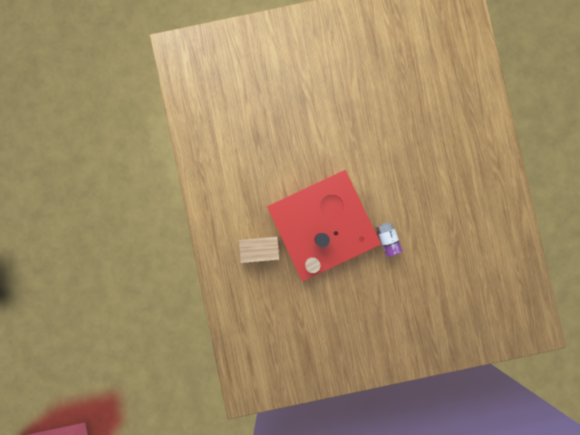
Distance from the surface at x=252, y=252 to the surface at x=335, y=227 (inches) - 7 inches
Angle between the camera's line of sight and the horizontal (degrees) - 88 degrees
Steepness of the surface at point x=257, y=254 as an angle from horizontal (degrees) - 0 degrees
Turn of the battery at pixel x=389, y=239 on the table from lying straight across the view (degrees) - 70 degrees
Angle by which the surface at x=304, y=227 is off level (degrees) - 0 degrees
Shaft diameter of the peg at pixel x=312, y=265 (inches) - 1 inch
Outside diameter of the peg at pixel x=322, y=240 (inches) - 1 inch
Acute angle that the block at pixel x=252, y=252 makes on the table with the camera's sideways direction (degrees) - 5 degrees
